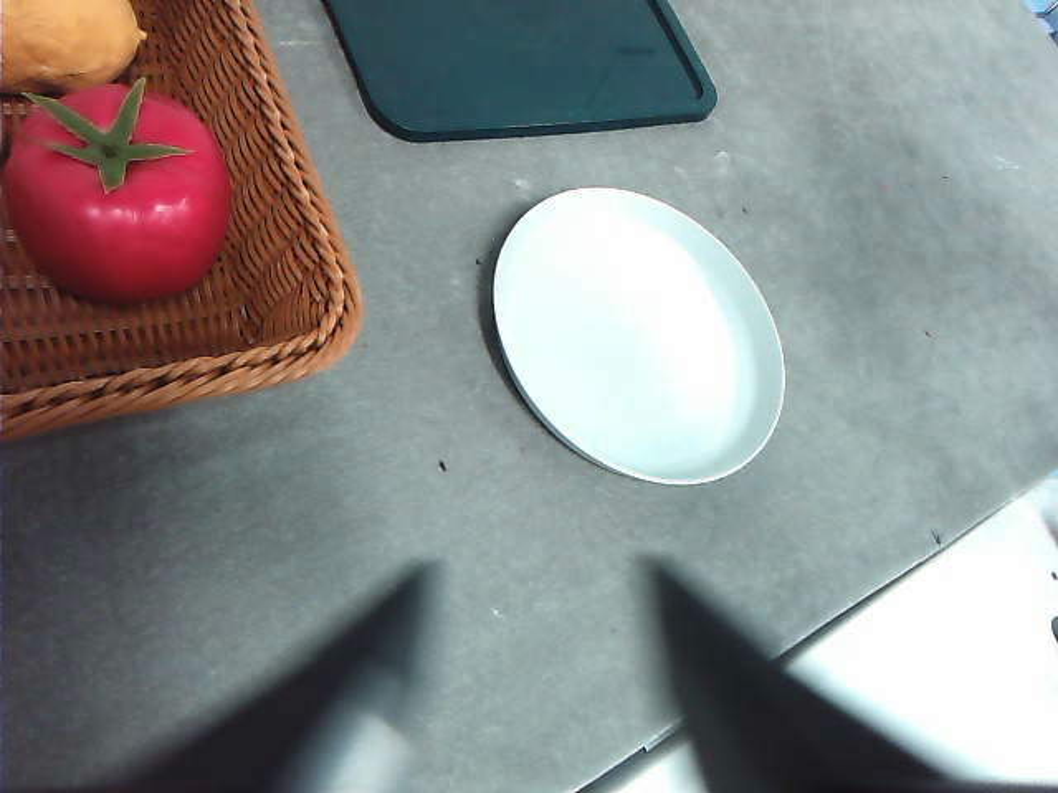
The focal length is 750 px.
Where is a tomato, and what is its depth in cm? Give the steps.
Location: (141, 238)
Edge pixels: (99, 86), (137, 299)
Apparent size = √((137 − 99)² + (299 − 86)²) = 216 px
Physical size ≈ 8.0 cm
Distance from the camera = focal length × physical size ÷ apparent size = 750 × 8.0 ÷ 216 = 27.8 cm
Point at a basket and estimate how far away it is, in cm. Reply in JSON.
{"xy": [273, 314], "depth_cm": 32.6}
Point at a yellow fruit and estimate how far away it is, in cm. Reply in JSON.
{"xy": [63, 45], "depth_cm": 30.6}
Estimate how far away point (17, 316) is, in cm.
30.1
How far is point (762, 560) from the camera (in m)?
0.415
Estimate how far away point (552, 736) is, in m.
0.331
